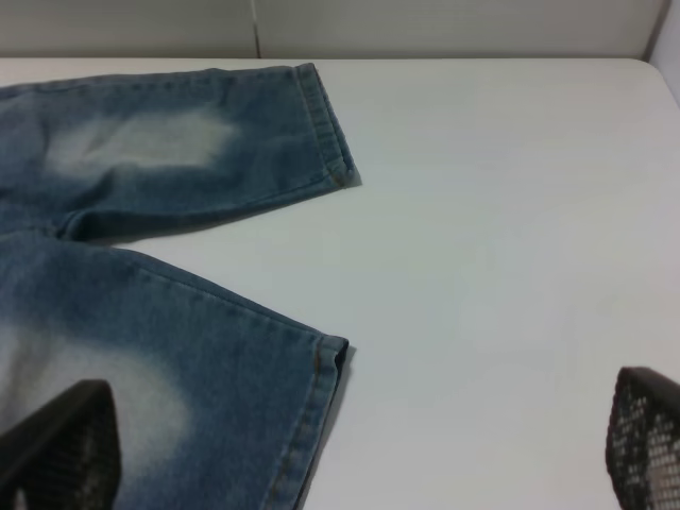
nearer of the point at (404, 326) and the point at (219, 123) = point at (404, 326)
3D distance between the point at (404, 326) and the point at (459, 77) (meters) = 0.30
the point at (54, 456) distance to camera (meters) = 0.10
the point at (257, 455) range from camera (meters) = 0.38
